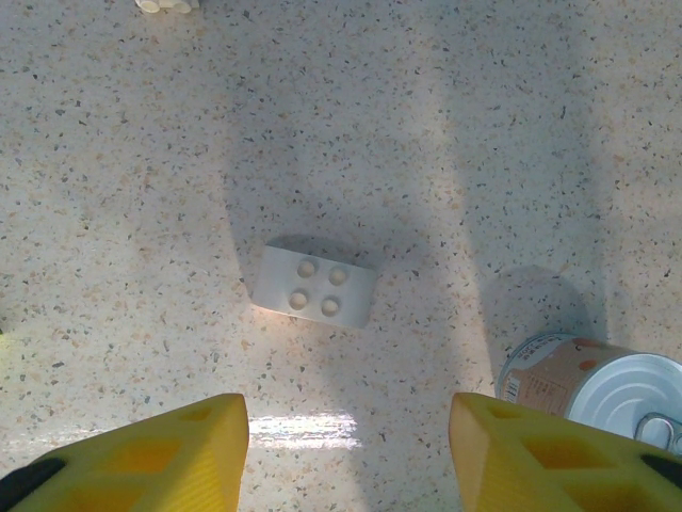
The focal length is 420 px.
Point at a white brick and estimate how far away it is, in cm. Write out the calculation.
Position in the image: (315, 287)
Edge pixels: (259, 275), (370, 301)
Apparent span = √((370 - 259)² + (301 - 275)²) = 114 px
True span ≈ 6.0 cm
Distance from the camera = focal length × true span / apparent span = 420 × 6.0 / 114 = 22.1 cm
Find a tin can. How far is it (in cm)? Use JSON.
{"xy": [597, 389], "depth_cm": 18.5}
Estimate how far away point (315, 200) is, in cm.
23.0
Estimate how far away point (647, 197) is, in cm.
25.5
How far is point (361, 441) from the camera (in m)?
0.233
